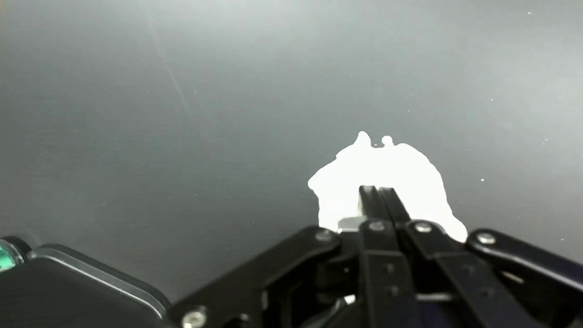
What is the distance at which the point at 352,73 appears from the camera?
0.445 meters

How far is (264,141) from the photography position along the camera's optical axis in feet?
1.582

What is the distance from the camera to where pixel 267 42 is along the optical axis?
0.471 metres

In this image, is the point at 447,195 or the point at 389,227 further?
the point at 447,195

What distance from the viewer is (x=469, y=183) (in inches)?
16.47

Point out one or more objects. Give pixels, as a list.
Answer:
- overexposed cloth (412, 172)

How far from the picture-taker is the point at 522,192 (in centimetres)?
40.4

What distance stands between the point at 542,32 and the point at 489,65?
5.9 cm

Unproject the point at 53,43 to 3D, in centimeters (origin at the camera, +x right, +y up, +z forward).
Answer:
(-33.2, 16.9, 55.8)

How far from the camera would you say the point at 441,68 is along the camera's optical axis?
16.45 inches

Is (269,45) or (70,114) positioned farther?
(70,114)

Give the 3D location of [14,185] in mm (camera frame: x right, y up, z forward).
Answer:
(-414, -32, 597)

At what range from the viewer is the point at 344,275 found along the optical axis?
0.123 m

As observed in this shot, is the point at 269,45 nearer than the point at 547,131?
No

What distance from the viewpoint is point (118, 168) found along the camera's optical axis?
0.544 m

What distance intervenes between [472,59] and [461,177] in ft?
0.424

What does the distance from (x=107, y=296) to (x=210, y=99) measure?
0.303 meters

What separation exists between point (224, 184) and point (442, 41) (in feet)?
1.021
